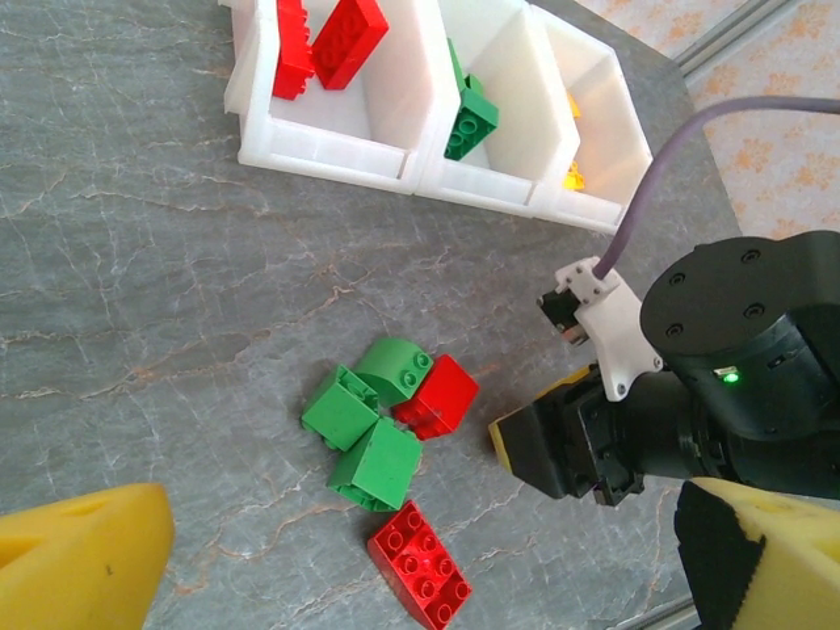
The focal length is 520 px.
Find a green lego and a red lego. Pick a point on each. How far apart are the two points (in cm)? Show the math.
Green lego: pixel (374, 471), depth ≈ 26.9 cm
Red lego: pixel (407, 550), depth ≈ 28.0 cm
Gap across the image ≈ 4.9 cm
Depth gap = 28.0 − 26.9 = 1.1 cm
Distance = √(gap across the image² + depth gap²) = √(4.9² + 1.1²) = 5.0 cm
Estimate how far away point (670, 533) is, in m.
0.430
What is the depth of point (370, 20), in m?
0.334
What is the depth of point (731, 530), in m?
0.075
